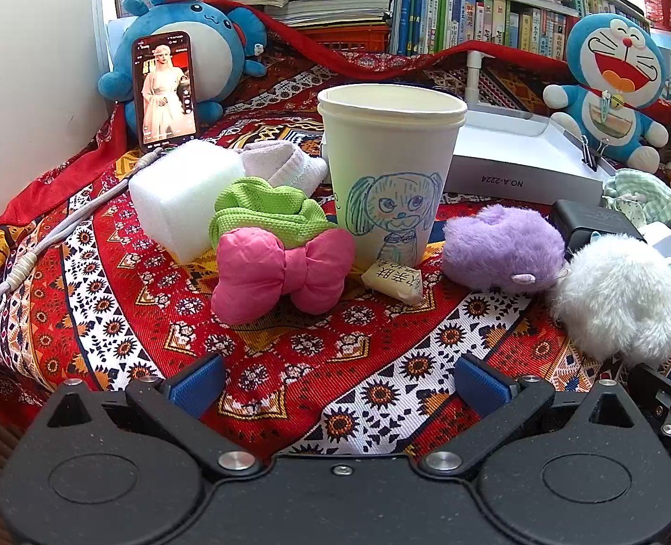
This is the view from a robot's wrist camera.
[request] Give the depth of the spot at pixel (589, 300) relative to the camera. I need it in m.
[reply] 0.143 metres
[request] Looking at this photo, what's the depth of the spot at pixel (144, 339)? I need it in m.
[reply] 0.163 metres
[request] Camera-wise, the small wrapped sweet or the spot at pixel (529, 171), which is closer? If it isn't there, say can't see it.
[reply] The small wrapped sweet
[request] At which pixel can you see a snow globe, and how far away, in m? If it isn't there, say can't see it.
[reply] can't see it
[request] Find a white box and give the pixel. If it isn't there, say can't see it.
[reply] (510, 174)
